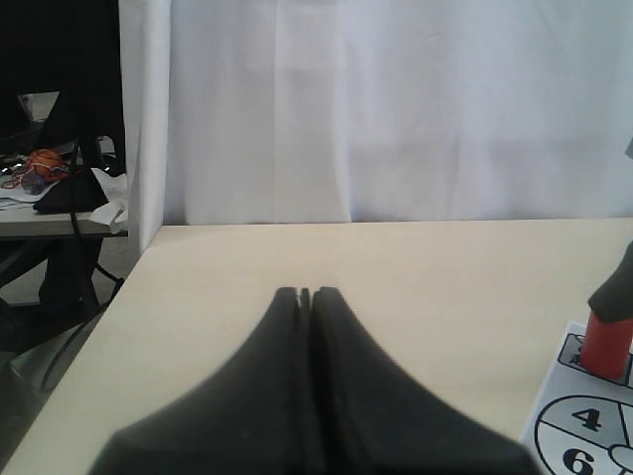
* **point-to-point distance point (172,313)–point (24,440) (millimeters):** 174
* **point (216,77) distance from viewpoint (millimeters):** 620
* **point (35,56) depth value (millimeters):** 771
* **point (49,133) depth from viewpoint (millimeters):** 943
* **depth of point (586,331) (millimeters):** 421
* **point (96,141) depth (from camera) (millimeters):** 789
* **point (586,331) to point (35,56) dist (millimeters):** 843
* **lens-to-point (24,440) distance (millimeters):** 379
